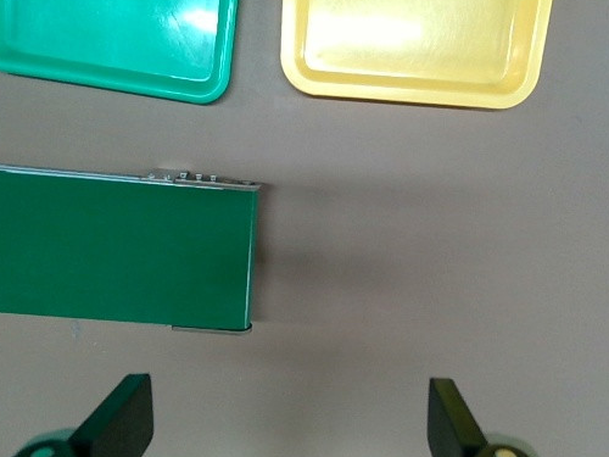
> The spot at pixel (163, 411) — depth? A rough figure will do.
approximately 610 millimeters
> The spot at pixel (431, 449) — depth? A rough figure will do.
approximately 143 millimeters
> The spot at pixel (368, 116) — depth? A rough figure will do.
approximately 506 millimeters
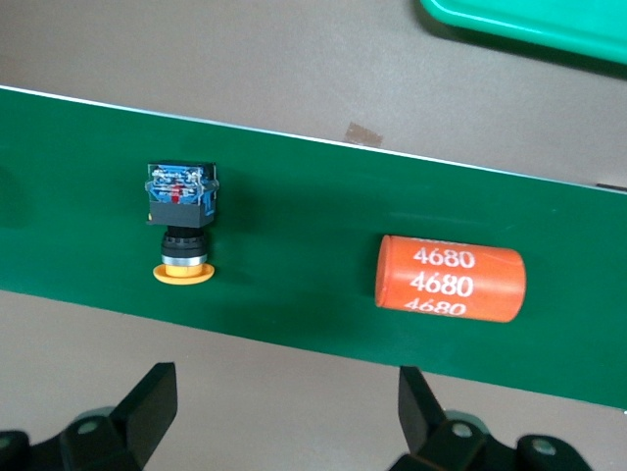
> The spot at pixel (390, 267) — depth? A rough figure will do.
approximately 218 millimeters
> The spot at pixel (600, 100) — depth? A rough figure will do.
approximately 283 millimeters
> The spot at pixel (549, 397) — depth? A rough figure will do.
approximately 351 millimeters
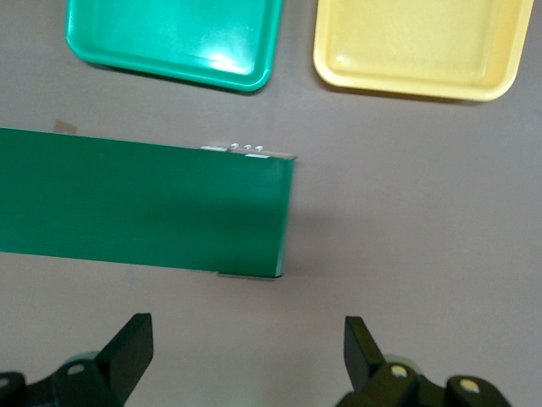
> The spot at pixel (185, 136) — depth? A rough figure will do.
approximately 445 millimeters
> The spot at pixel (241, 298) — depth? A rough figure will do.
approximately 492 millimeters
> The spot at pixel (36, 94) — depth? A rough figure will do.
approximately 429 millimeters
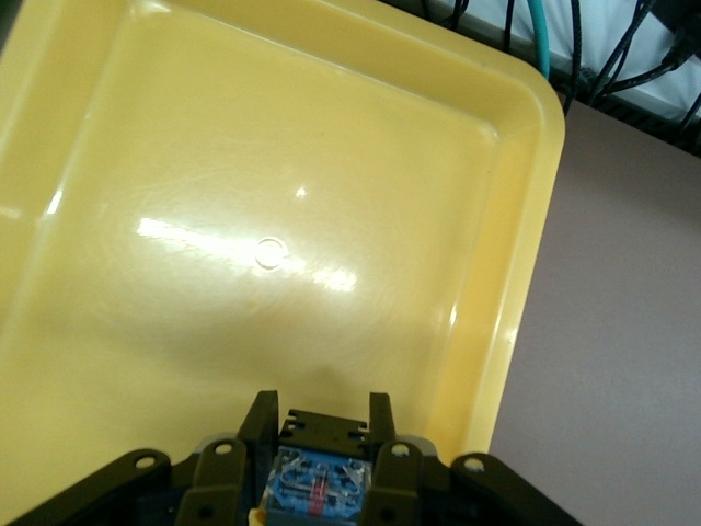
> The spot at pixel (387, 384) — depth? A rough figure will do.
approximately 232 millimeters
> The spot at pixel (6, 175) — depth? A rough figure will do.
approximately 181 millimeters
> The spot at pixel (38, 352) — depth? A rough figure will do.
approximately 200 millimeters
